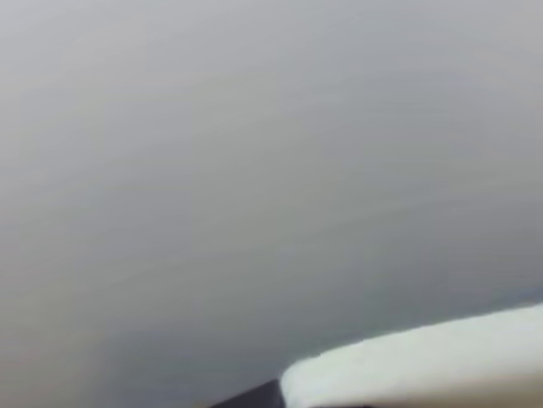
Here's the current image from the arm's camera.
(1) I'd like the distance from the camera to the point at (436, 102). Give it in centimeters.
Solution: 48.5
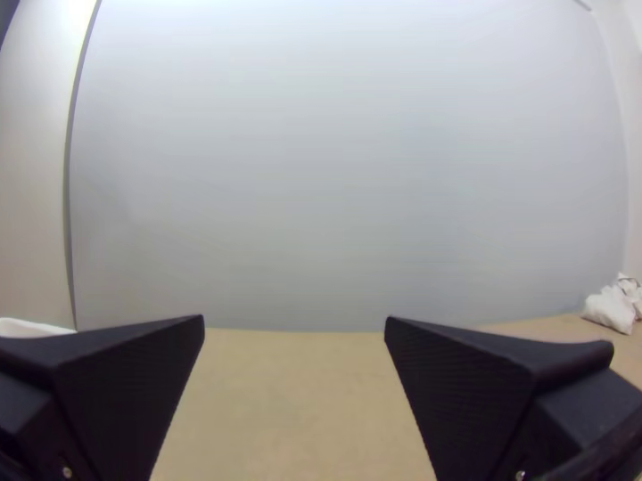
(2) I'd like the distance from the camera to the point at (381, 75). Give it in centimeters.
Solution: 63.0
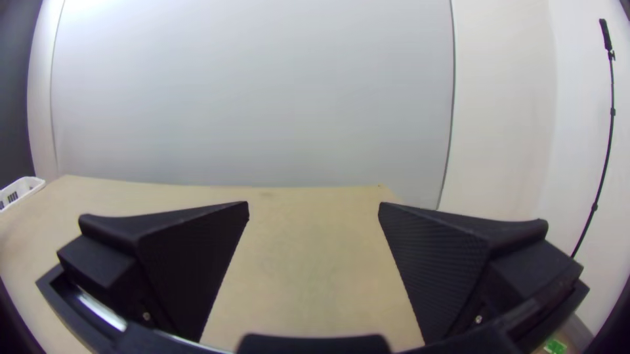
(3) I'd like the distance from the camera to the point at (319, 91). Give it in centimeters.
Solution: 63.6
